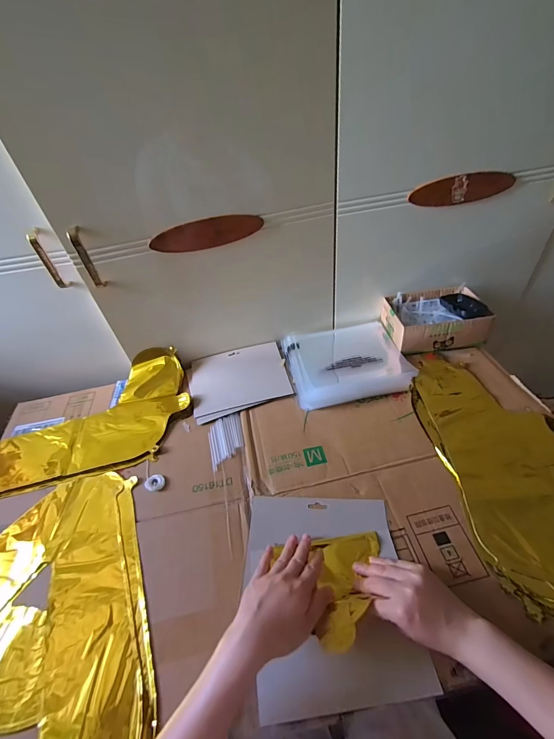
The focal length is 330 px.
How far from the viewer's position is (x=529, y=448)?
20.74 inches

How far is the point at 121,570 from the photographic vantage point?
1.500ft

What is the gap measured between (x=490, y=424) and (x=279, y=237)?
1.678 ft

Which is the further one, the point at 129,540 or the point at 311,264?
the point at 311,264

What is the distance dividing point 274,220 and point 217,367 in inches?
12.56

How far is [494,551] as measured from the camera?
43.4 centimetres

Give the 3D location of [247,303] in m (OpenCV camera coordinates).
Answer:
(-0.064, -0.143, 0.724)

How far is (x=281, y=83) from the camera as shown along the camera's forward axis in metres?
0.612

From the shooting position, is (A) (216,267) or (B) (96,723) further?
(A) (216,267)

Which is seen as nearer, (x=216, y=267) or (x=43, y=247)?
(x=43, y=247)

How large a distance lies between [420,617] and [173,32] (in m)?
0.900

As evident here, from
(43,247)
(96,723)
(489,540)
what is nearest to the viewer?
(96,723)

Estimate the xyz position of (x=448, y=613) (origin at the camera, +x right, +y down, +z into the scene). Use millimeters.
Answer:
(187, 265, 361)

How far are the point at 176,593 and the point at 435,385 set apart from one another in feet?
1.805

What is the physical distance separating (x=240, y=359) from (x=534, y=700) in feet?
2.058

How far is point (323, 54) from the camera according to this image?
1.921 feet

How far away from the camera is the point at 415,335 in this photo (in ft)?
2.177

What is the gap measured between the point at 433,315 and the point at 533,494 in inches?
14.96

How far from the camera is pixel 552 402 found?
101.9cm

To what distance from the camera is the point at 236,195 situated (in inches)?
27.95

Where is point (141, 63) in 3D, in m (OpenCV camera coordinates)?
(-0.225, -0.507, 0.550)

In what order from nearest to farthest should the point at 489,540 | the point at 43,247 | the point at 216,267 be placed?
the point at 489,540 → the point at 43,247 → the point at 216,267

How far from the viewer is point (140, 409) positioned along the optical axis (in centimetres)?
66.4
